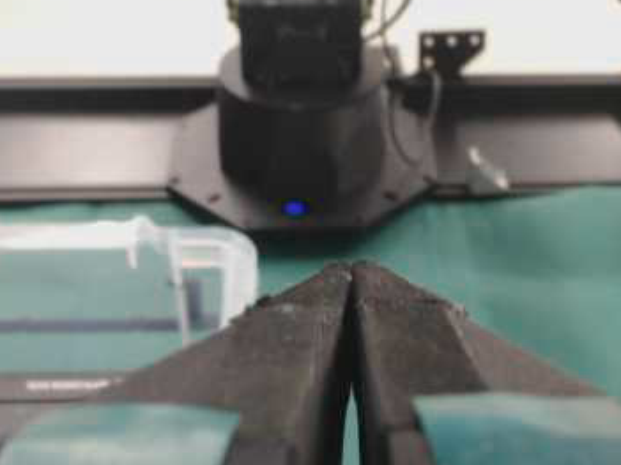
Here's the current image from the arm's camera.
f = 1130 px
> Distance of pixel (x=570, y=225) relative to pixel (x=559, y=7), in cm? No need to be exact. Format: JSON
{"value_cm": 153}
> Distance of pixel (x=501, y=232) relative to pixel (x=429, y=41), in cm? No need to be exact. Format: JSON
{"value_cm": 20}
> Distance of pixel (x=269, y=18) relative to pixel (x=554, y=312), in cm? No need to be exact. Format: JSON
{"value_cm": 26}
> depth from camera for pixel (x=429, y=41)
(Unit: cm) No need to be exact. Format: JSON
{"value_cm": 89}
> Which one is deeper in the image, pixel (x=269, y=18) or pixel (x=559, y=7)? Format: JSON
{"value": "pixel (x=559, y=7)"}
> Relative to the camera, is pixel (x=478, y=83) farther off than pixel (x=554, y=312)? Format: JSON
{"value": true}
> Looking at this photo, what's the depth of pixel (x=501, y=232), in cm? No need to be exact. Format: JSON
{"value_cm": 77}
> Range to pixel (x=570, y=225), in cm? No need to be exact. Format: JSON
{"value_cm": 76}
